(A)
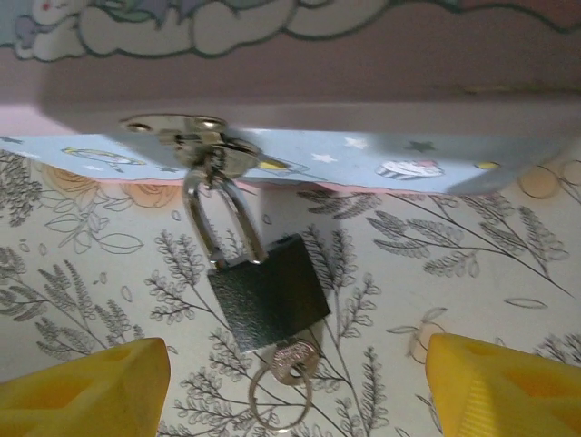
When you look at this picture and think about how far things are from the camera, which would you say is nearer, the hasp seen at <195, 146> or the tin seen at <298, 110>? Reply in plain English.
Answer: It looks like the tin is nearer.
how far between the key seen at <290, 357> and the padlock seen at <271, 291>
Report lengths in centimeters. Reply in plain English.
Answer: Just about 3.1 centimeters.
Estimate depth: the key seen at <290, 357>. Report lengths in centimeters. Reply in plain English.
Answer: I'd estimate 12.2 centimeters.
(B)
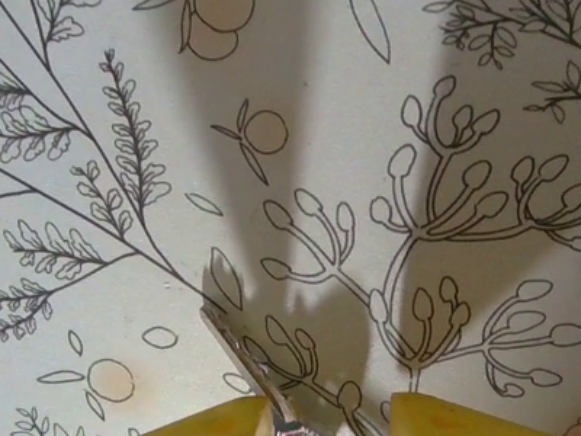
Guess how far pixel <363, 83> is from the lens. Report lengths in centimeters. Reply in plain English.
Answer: That's 8.4 centimeters.
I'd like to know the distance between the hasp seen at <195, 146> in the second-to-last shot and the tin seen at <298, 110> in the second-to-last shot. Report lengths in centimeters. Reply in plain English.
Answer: Roughly 3.3 centimeters.
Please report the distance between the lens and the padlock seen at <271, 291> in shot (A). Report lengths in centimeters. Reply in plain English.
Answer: It's about 10.7 centimeters away.
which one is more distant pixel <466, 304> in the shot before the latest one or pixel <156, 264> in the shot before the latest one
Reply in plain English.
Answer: Pixel <156, 264> in the shot before the latest one is more distant.
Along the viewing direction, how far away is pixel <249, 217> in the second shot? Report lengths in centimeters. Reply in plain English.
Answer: 9.3 centimeters.
